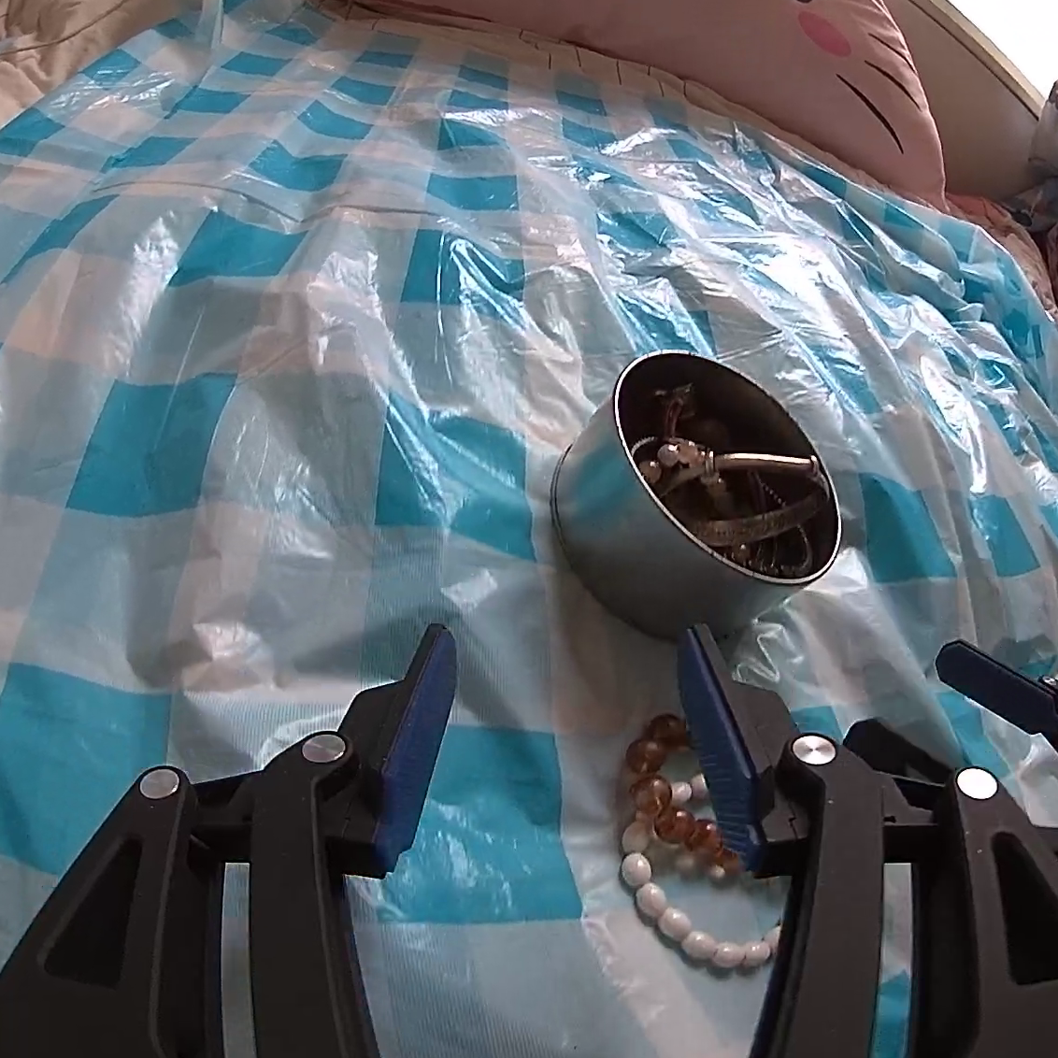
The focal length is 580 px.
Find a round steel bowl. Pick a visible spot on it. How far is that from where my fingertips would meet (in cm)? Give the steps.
Where the fingertips would meet: at (560, 644), depth ≈ 13.1 cm
Round steel bowl: at (664, 521), depth ≈ 16.2 cm
Ahead = object depth - fingertip depth = 16.2 - 13.1 = 3.1 cm
Right of the fingertips ≈ 3.0 cm
Down from the fingertips ≈ -2.7 cm
Total distance = √(ahead² + right² + down²) = √(3.1² + 3.0² + (-2.7)²) = 5.1 cm
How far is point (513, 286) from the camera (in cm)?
25.6
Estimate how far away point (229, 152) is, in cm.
25.6
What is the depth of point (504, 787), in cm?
13.6
